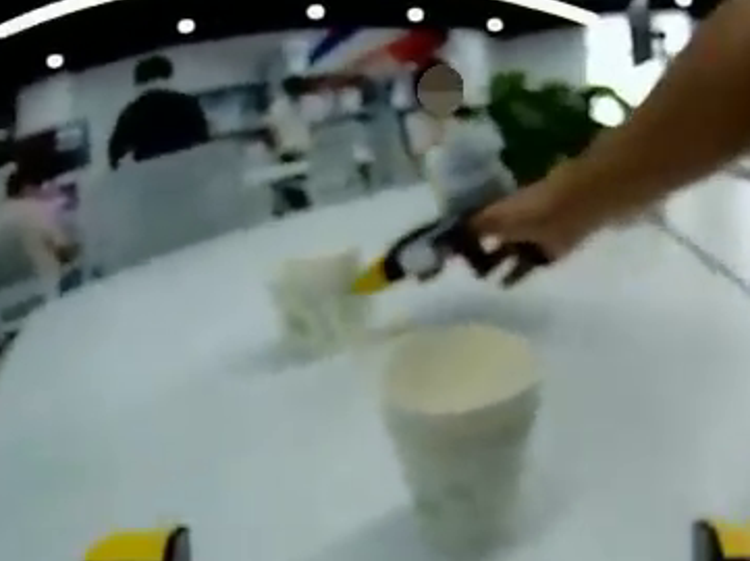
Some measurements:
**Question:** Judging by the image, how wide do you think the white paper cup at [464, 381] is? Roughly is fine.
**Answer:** 6cm

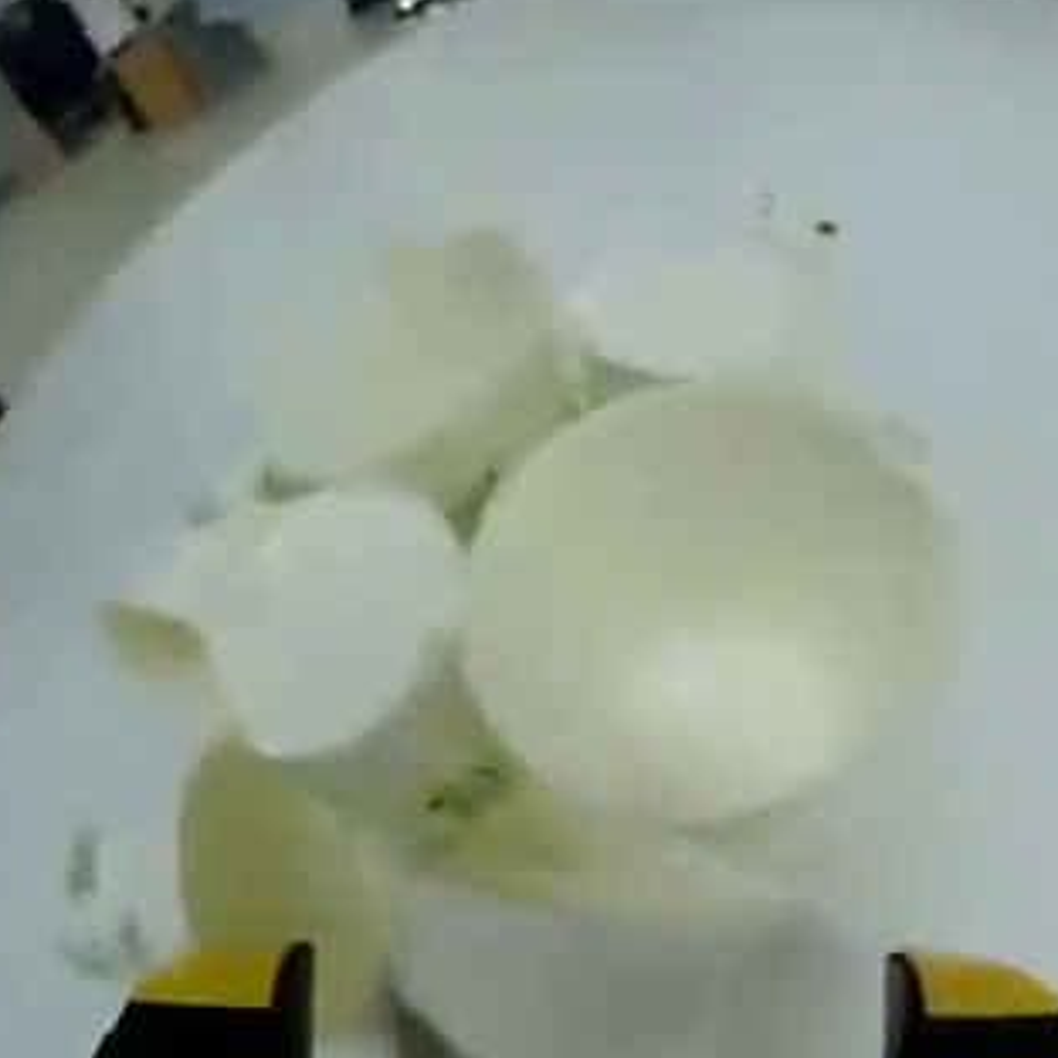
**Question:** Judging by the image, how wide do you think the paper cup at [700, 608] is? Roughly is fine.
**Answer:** 7cm

